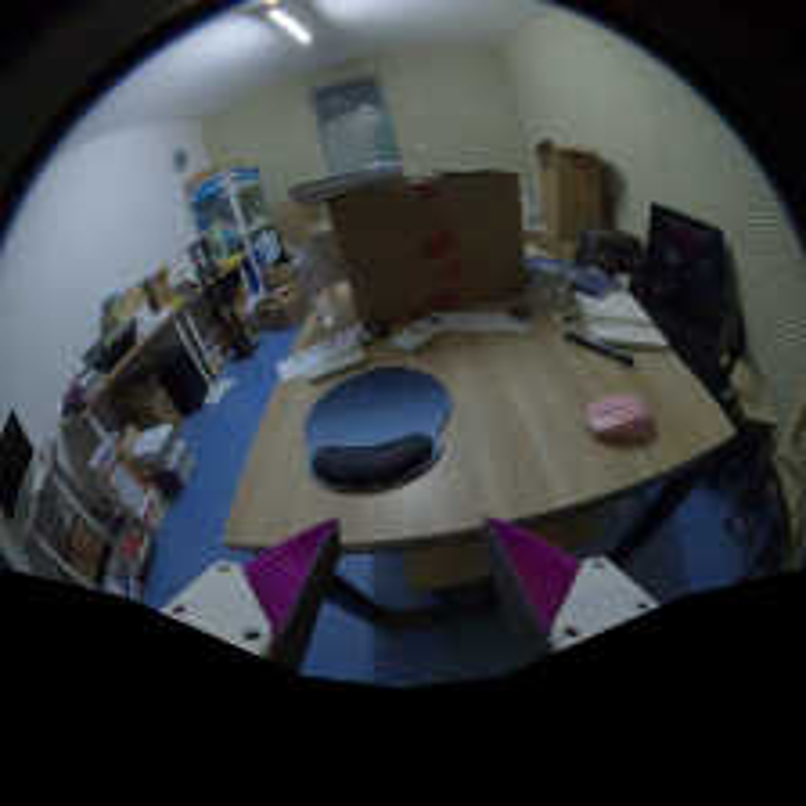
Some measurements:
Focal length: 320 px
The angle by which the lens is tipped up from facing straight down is 50 degrees.
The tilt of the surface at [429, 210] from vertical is 2 degrees.
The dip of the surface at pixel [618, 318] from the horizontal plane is 1 degree.
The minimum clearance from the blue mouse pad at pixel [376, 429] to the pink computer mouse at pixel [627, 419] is 0.19 metres.
